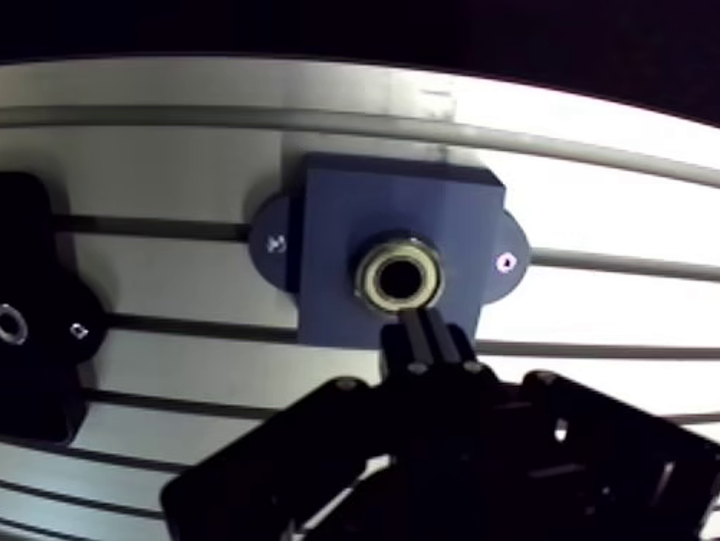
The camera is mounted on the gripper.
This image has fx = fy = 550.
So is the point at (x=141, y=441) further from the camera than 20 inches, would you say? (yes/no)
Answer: No
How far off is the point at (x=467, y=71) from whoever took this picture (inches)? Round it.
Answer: Looks like 8 inches.
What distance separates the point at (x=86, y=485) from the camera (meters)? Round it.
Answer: That's 0.30 meters.
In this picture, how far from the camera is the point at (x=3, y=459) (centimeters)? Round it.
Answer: That's 29 centimeters.
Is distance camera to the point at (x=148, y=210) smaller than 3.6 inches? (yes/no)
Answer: No
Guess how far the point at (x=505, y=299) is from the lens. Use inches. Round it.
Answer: It's roughly 10 inches from the lens.
